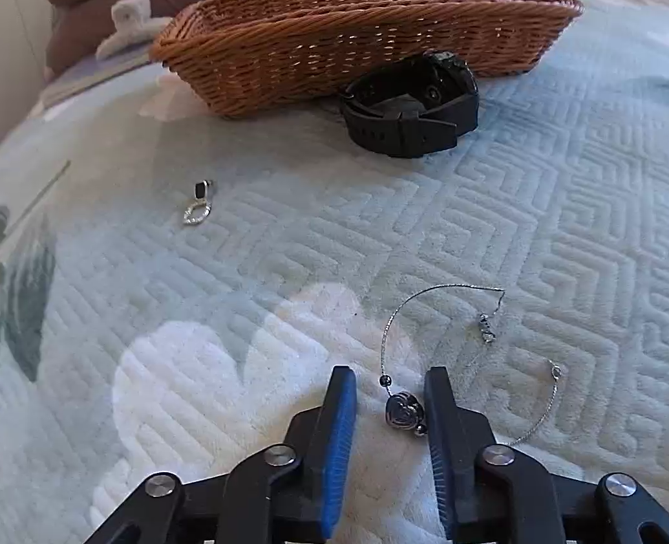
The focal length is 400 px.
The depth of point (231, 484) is 0.069 m.
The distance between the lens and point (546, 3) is 0.182 m.
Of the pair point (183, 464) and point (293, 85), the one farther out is point (293, 85).
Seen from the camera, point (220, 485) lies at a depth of 0.073 m.
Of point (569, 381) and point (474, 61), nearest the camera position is point (569, 381).
